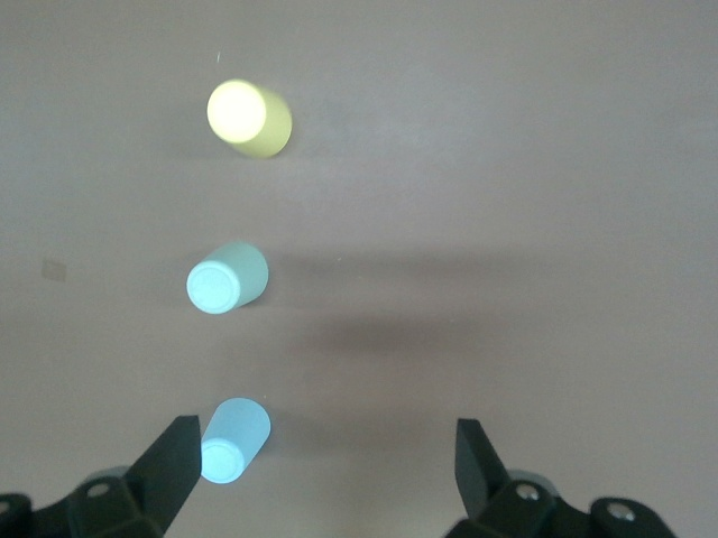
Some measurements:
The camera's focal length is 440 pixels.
How big is the sideways gap from the hand to the small yellow plastic tumbler at 248,114, and which way?
left by 9.3 centimetres
Based on the hand-eye camera, up or down to aim at the small yellow plastic tumbler at 248,114?
up
How far past the fingertips, in the pointing direction, is the small yellow plastic tumbler at 248,114?
about 26.7 centimetres
